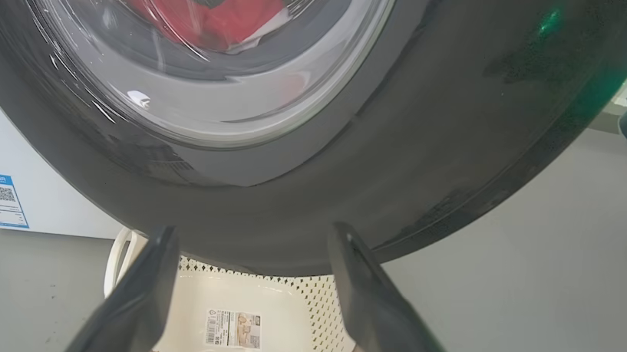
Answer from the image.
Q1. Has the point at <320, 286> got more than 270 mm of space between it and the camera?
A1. Yes.

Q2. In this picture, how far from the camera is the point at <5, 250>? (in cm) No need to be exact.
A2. 48 cm, roughly.

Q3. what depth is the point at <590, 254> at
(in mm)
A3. Maybe 865 mm.

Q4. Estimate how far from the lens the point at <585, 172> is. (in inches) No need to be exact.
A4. 45 in, roughly.

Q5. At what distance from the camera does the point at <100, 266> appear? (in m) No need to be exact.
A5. Its depth is about 0.51 m.

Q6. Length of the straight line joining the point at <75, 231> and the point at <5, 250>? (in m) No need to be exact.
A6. My estimate is 0.10 m.

